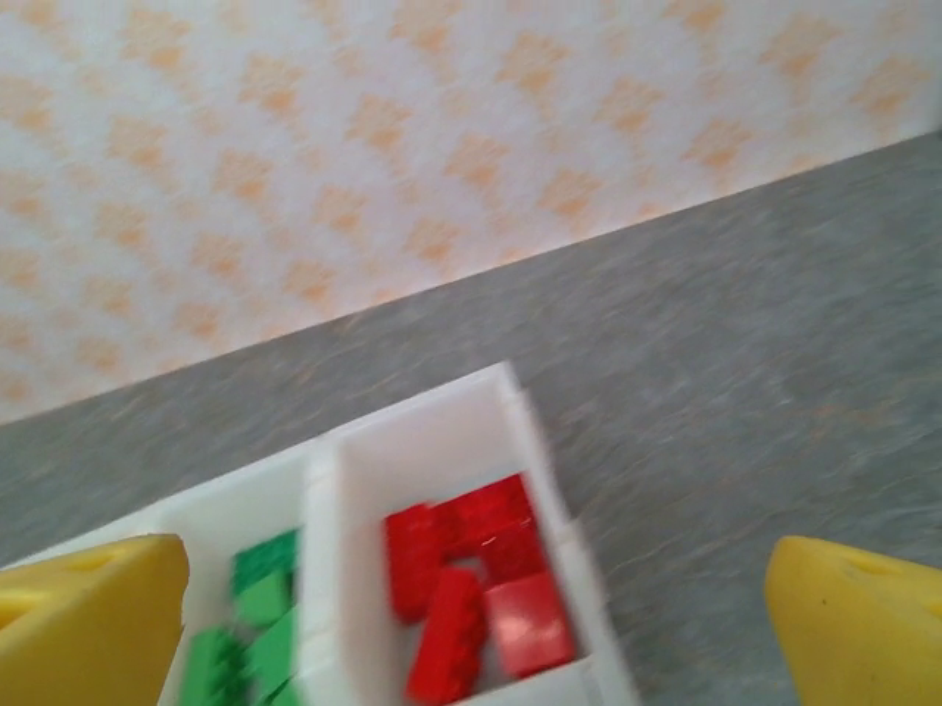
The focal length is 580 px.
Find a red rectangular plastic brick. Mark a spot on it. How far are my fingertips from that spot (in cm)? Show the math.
Where the fingertips would meet: at (479, 564), depth ≈ 9.3 cm
Red rectangular plastic brick: at (446, 668), depth ≈ 26.4 cm
Forward = object depth - fingertip depth = 26.4 - 9.3 = 17.1 cm
Right of the fingertips ≈ -1.4 cm
Down from the fingertips ≈ 11.3 cm
Distance = √(forward² + right² + down²) = √(17.1² + (-1.4)² + 11.3²) = 20.5 cm
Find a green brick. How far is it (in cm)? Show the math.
Location: (262, 602)
Opposite edges: (237, 618), (288, 589)
Size in the image = √((288 - 237)² + (618 - 589)²) = 59 px
Actual size ≈ 3.4 cm
Distance = focal length × actual size / size in the image = 580 × 3.4 / 59 = 33.4 cm
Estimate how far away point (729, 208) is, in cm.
51.1
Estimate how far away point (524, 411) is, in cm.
30.9
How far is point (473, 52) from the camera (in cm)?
47.6
